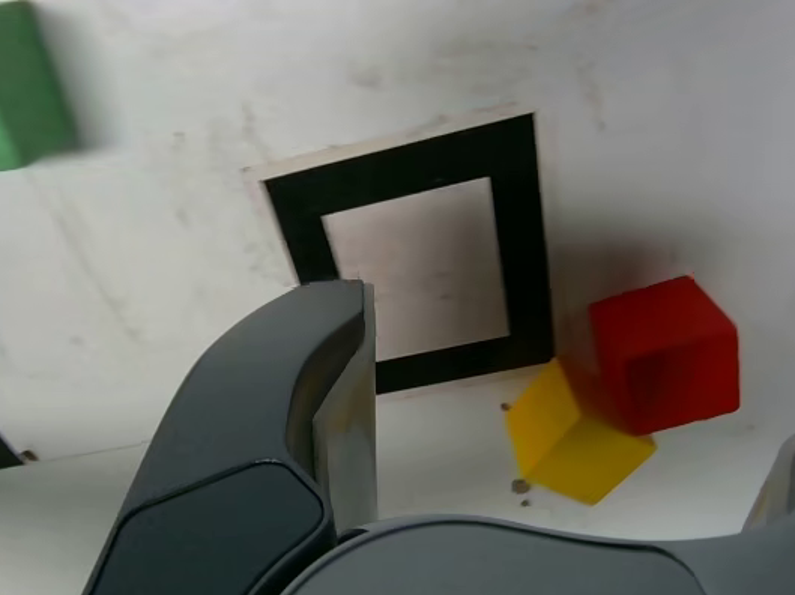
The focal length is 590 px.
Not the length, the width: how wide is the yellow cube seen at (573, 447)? ~5.3cm
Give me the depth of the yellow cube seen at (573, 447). ~23.2cm
